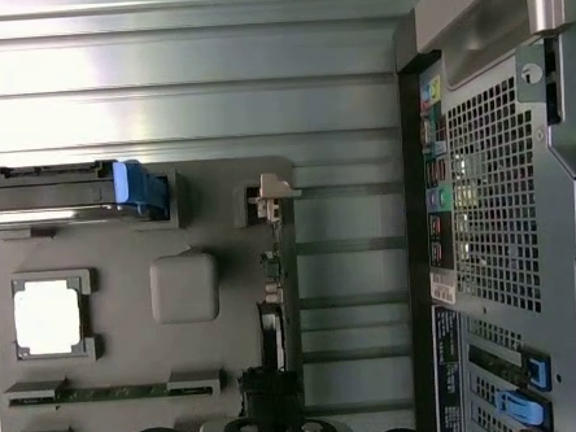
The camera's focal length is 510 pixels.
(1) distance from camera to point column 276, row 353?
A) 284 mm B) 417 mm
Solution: A
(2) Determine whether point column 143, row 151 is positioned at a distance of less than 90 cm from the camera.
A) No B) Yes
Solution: B
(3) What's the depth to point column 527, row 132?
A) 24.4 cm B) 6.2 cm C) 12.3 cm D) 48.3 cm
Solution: A
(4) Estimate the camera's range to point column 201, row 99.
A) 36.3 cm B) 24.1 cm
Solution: A
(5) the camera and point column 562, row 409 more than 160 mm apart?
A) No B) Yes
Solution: B
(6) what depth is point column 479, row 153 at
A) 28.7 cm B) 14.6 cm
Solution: A
